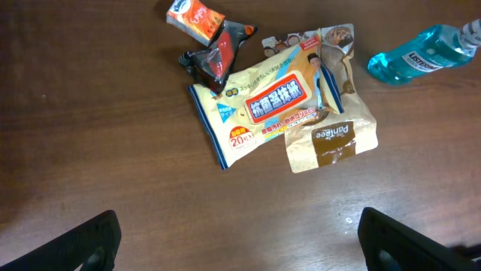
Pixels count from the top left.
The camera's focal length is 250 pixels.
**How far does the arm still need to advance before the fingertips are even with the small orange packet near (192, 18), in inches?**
Roughly 12.8 inches ahead of the tips.

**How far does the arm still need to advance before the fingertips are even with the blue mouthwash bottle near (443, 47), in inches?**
Roughly 11.0 inches ahead of the tips.

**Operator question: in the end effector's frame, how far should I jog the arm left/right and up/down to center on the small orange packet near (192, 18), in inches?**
The alignment correction needed for the small orange packet near (192, 18) in the tool frame is 2.8 inches to the left and 2.7 inches up.

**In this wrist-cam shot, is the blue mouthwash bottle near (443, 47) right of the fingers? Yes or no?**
yes

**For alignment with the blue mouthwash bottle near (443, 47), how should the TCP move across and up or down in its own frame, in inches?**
Move the gripper 10.9 inches to the right and 1.4 inches up.

